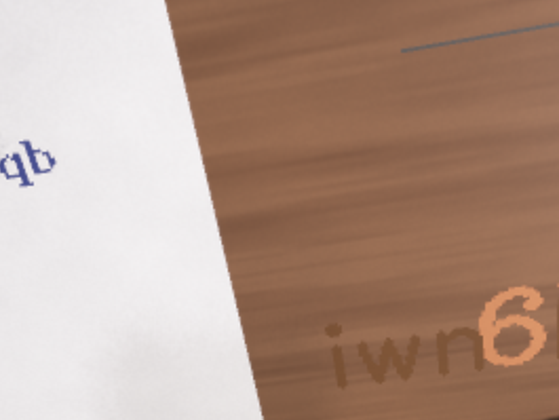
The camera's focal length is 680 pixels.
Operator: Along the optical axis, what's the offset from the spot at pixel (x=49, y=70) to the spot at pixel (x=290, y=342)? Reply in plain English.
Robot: It's 3 cm deeper.
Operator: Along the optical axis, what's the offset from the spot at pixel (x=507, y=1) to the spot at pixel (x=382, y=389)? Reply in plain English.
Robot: It's 4 cm deeper.
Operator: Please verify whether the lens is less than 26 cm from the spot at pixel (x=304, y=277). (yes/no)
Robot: Yes.
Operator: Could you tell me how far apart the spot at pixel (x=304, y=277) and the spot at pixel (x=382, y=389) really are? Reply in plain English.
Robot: They're about 3 cm apart.
